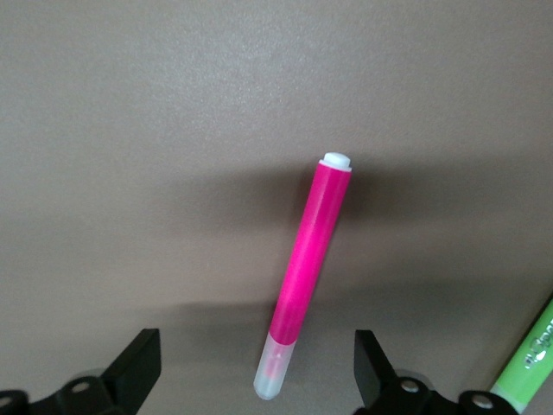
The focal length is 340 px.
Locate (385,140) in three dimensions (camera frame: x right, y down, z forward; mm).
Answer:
(49, -33, 154)

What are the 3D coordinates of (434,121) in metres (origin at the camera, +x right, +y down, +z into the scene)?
(0.070, -0.041, 0.151)

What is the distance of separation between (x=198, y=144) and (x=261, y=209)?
43 millimetres

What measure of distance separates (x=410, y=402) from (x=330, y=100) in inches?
4.72

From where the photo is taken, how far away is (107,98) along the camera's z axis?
0.515 ft

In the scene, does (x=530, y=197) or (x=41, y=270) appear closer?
(x=530, y=197)

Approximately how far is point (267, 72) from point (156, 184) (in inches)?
2.98

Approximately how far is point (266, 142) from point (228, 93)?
28 millimetres

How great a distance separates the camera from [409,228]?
0.537 feet

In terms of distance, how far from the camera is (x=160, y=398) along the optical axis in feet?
0.65

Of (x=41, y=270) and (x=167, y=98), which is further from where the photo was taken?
(x=41, y=270)

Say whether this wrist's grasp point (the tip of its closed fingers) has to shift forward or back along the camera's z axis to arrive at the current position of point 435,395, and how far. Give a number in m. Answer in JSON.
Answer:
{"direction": "back", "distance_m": 0.059}

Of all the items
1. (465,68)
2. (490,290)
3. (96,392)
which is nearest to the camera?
(96,392)

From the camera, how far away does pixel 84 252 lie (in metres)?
0.18

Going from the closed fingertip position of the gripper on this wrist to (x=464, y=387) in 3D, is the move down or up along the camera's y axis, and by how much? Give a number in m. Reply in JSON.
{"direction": "down", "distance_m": 0.036}

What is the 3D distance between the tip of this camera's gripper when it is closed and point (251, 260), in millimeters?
38

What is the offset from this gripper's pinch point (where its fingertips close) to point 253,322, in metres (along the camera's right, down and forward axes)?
(-0.004, -0.001, 0.018)

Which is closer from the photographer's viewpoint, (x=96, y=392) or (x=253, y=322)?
(x=96, y=392)

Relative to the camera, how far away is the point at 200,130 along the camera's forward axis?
6.22 inches

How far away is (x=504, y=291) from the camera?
16.9 centimetres

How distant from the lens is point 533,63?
0.14m

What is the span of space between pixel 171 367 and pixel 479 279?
0.17 meters

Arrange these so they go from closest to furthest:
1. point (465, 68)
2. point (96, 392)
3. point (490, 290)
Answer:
point (96, 392)
point (465, 68)
point (490, 290)

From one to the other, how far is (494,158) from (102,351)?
0.759ft

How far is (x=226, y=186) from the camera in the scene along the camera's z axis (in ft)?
0.54

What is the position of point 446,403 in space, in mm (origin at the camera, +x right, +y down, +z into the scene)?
(52, 60, 104)

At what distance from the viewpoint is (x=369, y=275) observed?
17.1 centimetres
